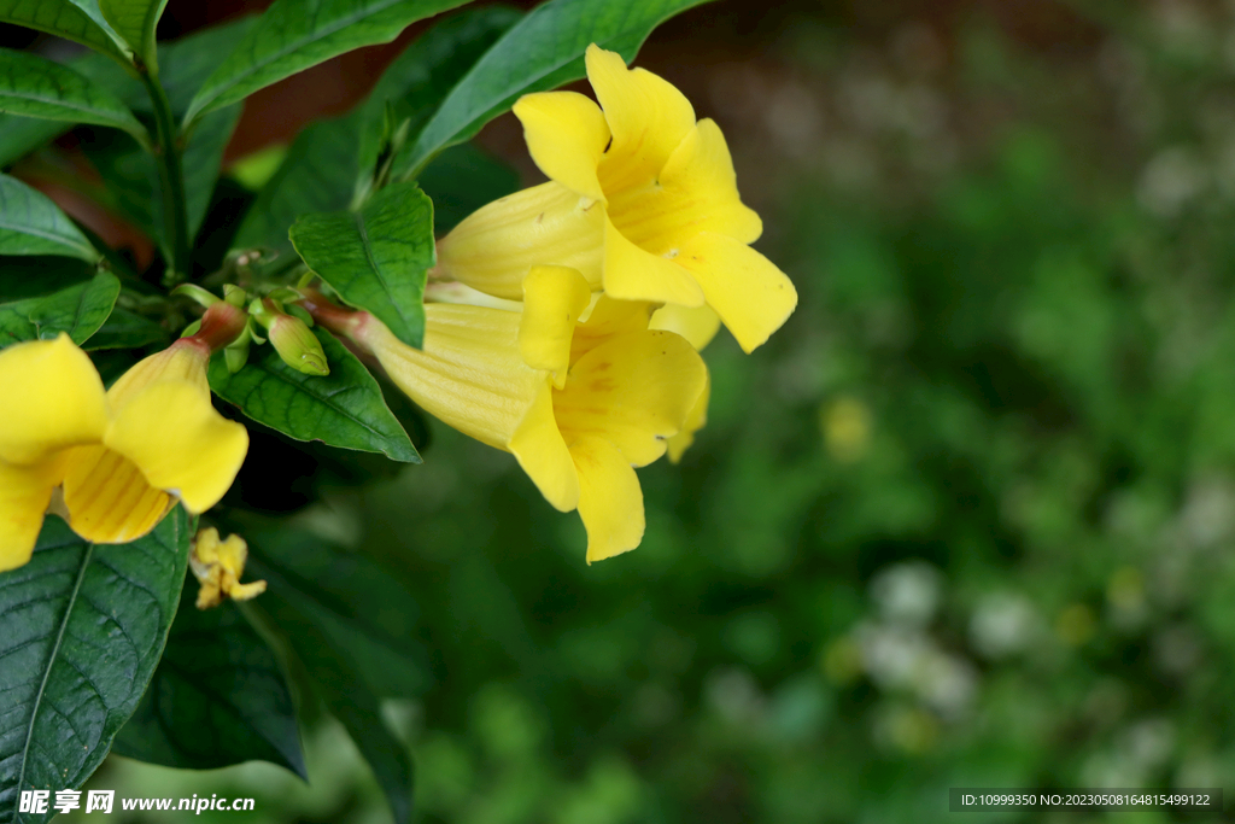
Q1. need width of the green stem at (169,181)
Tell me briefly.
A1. Best guess: 0.4 centimeters.

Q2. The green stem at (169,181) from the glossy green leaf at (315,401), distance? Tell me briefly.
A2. Somewhere around 6.7 centimeters.

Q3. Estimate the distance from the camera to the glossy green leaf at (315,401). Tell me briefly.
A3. Estimated at 16.6 centimeters.

